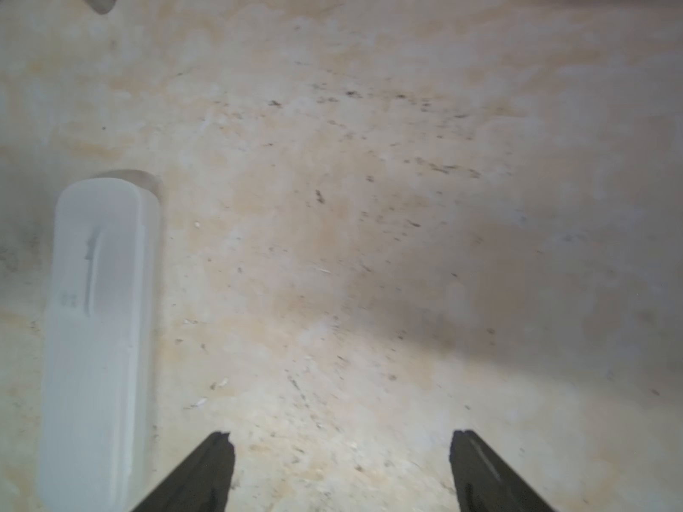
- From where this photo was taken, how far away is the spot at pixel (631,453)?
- 14.1 cm
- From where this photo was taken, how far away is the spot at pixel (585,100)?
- 16.0 cm
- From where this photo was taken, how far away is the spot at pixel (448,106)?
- 17.4 cm
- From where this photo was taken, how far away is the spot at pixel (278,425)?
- 17.8 cm
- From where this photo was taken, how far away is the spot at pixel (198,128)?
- 20.8 cm
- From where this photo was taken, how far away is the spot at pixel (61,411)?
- 20.4 cm
